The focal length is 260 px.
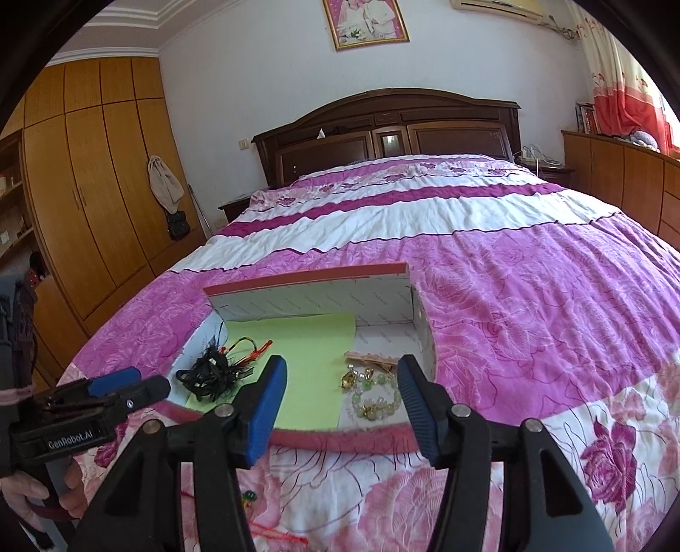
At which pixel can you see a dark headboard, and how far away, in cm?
(382, 131), 152.2 cm

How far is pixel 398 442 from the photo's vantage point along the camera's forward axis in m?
0.161

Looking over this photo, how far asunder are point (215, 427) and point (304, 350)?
0.233 meters

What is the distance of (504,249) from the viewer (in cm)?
38.5

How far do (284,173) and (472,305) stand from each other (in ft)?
6.060

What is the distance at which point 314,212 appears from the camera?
842mm

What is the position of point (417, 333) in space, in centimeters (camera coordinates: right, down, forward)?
(8.3, 4.1, 27.2)

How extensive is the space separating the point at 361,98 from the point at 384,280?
1.813m

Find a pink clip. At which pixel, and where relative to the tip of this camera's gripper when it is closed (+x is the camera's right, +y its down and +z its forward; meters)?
(369, 359), offset (0.027, 0.026, 0.121)

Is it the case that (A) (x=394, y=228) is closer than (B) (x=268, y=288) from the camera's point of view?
No

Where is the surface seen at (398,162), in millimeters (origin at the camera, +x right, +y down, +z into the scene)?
(319, -740, 1300)

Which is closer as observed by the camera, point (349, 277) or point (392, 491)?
point (392, 491)

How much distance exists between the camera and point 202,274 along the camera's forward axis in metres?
0.602

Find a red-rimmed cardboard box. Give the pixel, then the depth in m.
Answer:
(306,274), 0.280 m

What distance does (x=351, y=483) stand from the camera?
16.0 cm

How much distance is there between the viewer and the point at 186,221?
2.003 meters

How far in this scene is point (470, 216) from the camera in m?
0.543

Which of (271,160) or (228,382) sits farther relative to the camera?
(271,160)

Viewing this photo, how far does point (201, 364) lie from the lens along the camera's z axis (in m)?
0.258

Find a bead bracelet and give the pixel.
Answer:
[376, 401]

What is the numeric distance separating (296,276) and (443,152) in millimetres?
1695
